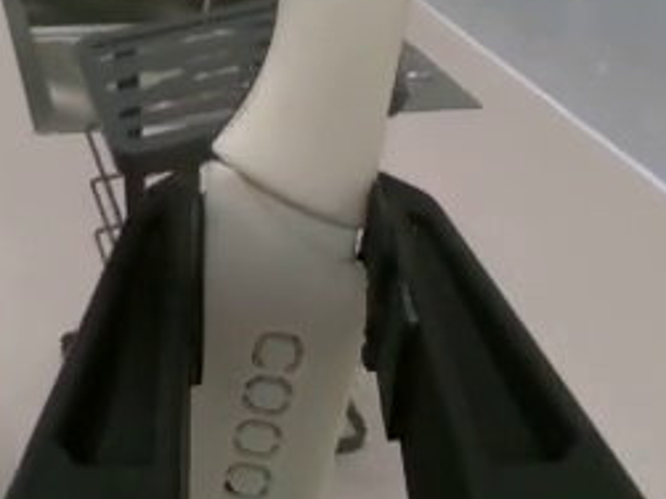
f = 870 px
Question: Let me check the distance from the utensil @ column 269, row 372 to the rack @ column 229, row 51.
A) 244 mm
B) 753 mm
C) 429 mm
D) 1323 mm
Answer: A)

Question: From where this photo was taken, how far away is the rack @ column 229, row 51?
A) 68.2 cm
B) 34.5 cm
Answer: B)

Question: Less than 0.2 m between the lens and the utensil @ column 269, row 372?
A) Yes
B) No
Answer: A)

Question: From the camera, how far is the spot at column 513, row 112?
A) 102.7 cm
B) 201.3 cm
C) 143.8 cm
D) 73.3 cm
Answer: D)

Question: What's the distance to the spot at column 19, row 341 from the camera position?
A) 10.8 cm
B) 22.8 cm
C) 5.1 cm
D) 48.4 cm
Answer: D)

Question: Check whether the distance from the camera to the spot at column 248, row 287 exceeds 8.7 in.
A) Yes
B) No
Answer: B)

